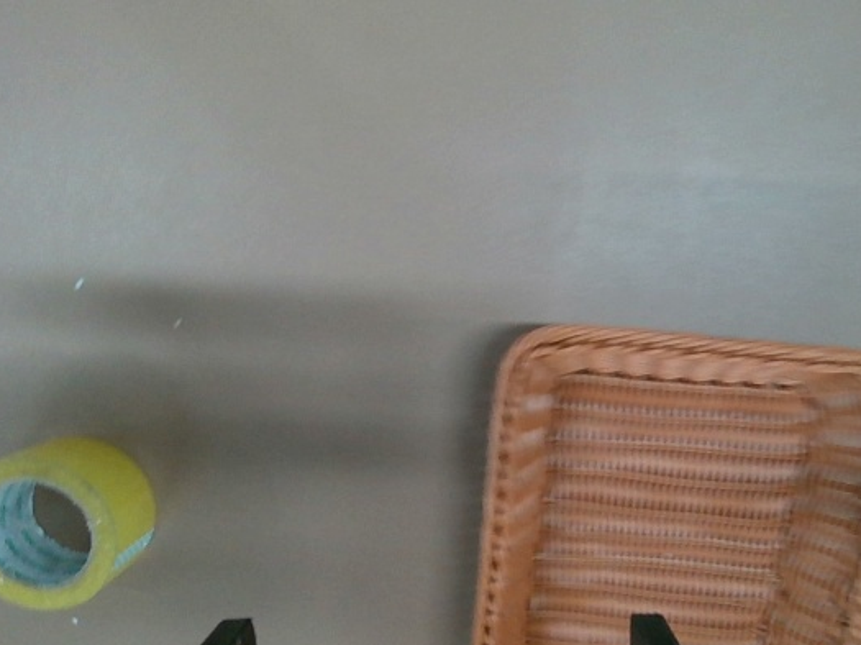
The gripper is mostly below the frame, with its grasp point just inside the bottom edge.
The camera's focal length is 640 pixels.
How far from the tips of my gripper is the tape at 31,562? Roughly 42.1 cm
How far from the tips of my gripper is the basket at 717,484? Roughly 31.5 cm
